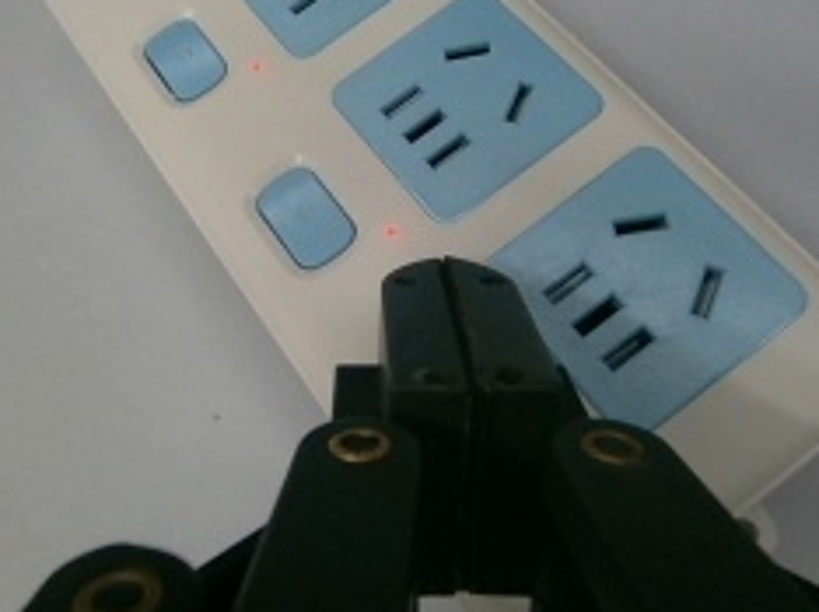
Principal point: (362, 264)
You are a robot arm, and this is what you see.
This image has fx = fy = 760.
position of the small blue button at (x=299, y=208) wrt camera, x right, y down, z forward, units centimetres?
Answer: (-1.0, -0.9, 12.6)
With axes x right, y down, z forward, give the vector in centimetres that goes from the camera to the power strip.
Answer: (0.3, -2.4, 12.9)
